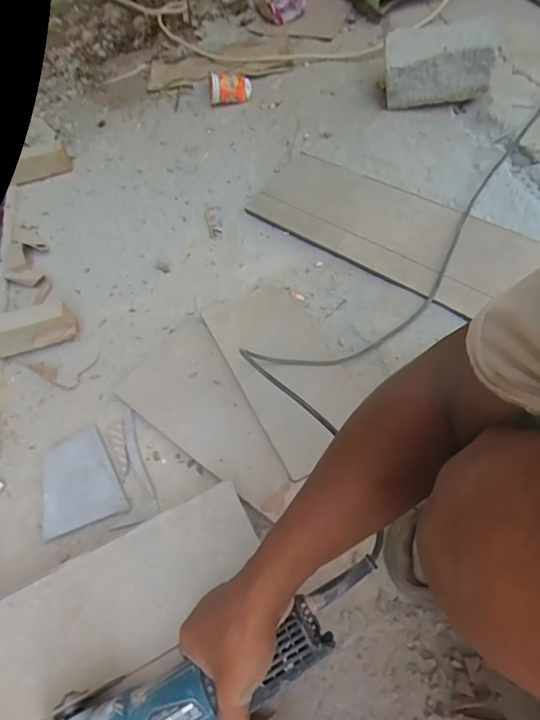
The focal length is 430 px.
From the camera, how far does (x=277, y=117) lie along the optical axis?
1.010 m

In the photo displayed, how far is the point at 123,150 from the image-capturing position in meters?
1.009

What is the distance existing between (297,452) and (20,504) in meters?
0.390

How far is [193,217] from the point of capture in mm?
872

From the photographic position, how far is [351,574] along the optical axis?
14.89 inches

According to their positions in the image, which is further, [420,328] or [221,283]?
[221,283]

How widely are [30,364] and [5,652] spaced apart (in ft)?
1.367

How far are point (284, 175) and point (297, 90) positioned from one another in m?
0.308

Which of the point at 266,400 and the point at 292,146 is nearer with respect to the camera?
the point at 266,400

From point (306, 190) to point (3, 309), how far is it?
0.596m

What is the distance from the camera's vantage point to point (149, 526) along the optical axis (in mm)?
481

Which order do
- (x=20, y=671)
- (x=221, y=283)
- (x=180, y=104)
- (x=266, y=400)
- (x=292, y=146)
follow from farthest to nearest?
(x=180, y=104) → (x=292, y=146) → (x=221, y=283) → (x=266, y=400) → (x=20, y=671)

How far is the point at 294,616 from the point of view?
35.1 centimetres

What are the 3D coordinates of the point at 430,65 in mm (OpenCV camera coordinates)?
(321, -589, 856)

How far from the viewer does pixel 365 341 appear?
2.162 ft

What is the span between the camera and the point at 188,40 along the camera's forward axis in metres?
1.227

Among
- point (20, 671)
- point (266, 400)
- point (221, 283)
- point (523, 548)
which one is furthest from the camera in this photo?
point (221, 283)

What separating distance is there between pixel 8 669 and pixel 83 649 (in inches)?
2.94

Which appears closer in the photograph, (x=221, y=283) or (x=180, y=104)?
(x=221, y=283)

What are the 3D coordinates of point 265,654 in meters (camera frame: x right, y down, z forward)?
(-0.003, 0.218, 0.318)

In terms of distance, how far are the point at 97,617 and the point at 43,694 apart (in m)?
0.072

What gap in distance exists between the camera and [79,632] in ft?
1.420

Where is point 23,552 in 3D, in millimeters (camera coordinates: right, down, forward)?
(-322, 252, 560)
